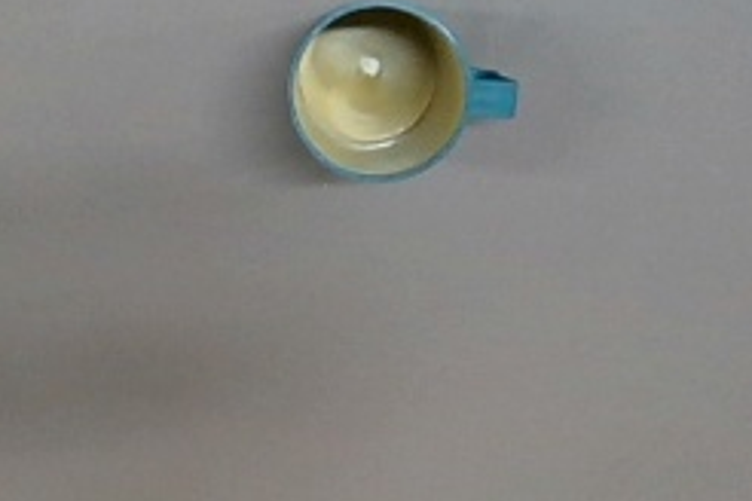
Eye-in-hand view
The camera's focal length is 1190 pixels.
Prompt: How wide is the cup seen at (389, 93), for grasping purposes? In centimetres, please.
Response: Width-wise, the cup seen at (389, 93) comes in at 9.1 centimetres.

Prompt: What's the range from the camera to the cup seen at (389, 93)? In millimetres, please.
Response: The camera sees the cup seen at (389, 93) at a depth of 615 millimetres.

